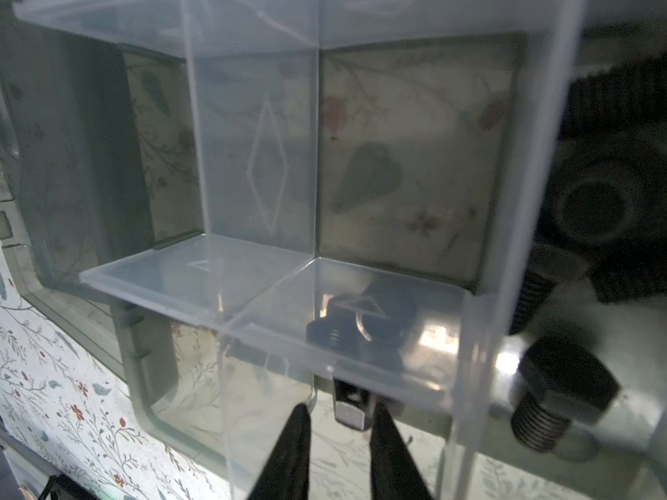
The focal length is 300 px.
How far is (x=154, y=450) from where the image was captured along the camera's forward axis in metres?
0.261

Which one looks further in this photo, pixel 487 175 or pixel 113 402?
pixel 113 402

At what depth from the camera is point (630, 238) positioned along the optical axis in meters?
0.078

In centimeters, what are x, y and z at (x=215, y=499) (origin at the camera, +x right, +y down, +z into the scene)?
(-9.2, 18.3, 24.0)

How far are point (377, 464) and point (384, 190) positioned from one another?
0.079m

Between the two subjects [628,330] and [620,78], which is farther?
[628,330]

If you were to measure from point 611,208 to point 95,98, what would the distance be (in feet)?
0.475

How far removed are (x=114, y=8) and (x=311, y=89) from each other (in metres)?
0.055

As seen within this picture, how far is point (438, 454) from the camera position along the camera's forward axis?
13.0 cm

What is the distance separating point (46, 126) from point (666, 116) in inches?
11.00

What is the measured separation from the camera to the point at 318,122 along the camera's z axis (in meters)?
0.113

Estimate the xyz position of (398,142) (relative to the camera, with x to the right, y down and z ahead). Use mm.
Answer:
(22, -34, 103)

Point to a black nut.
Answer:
[361, 316]

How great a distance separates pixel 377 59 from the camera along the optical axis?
0.098 metres

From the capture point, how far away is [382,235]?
4.53 inches

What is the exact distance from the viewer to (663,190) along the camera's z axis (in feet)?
0.215

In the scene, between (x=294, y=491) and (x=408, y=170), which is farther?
(x=408, y=170)

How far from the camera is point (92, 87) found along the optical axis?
0.332 feet
